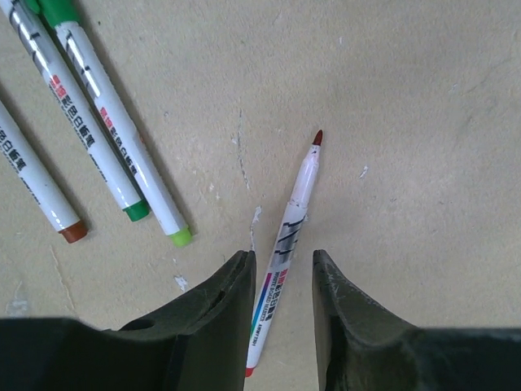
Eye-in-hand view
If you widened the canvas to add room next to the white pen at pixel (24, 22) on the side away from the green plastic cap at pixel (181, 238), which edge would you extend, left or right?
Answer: left
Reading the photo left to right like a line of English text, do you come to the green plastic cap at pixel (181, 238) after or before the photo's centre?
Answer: before
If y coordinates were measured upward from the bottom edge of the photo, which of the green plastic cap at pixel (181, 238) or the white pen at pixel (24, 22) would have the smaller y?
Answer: the green plastic cap
